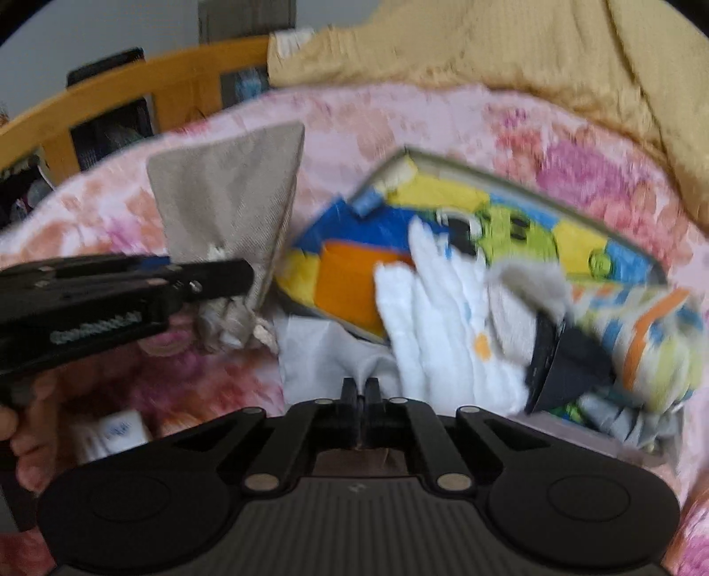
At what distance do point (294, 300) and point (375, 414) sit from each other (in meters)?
0.125

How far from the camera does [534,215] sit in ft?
1.065

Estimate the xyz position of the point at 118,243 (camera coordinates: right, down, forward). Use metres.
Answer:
(-0.182, -0.049, 0.198)

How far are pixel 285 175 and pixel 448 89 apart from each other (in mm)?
406

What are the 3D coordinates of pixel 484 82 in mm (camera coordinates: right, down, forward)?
(199, -357, 404)

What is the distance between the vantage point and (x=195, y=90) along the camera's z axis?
0.393 m

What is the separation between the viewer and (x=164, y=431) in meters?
0.176

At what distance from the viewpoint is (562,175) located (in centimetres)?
33.5

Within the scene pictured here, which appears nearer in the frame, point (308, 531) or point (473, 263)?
point (308, 531)

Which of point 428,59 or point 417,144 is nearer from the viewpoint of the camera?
point 417,144

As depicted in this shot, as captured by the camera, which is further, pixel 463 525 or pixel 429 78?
pixel 429 78

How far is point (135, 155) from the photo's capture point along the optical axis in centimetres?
23.3

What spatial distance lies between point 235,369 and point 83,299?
5.44 inches

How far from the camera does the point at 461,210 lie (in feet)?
1.087

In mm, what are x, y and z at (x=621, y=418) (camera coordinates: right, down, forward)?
(181, 76, 163)

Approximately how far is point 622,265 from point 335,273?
13.08 inches

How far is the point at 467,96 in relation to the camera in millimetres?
405

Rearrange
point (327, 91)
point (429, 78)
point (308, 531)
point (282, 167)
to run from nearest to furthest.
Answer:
point (308, 531)
point (282, 167)
point (327, 91)
point (429, 78)

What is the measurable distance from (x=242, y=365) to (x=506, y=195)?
12.85 inches

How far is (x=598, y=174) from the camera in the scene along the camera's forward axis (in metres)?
0.321

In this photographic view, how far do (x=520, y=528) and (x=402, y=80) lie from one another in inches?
22.58

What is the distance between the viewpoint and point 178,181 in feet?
0.523

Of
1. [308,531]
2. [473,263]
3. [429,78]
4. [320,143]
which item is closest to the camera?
[308,531]
